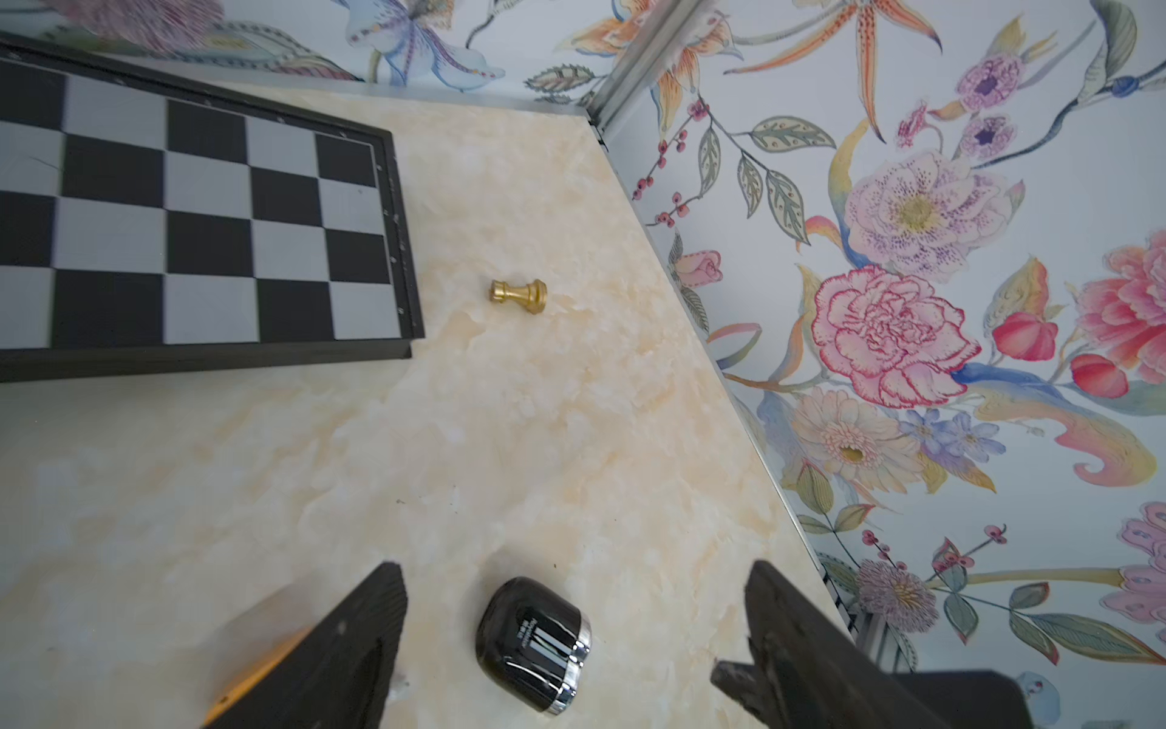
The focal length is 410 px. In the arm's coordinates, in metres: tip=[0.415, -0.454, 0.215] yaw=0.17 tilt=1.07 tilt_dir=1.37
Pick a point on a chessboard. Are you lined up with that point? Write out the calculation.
Chessboard: at (189, 208)
Going straight down, the gripper lands at: (386, 587)
Gap right in the image ~ -0.144 m
Gap up in the image ~ 0.170 m
Image right, in the arm's axes = (cos(yaw), sin(yaw)) = (cos(0.17), sin(0.17)) = (0.986, 0.169)
Image up, in the arm's axes = (-sin(yaw), cos(yaw)) = (-0.169, 0.986)
Move = gap right * image right + gap up * image up = -0.144 * (0.986, 0.169) + 0.170 * (-0.169, 0.986) = (-0.171, 0.143) m
Goal = tip + move = (0.415, -0.454) + (-0.171, 0.143) = (0.244, -0.311) m
Distance to move = sqrt((-0.171)**2 + 0.143**2) = 0.223 m
Lined up (within 0.02 m)? 0.223 >= 0.02, so no
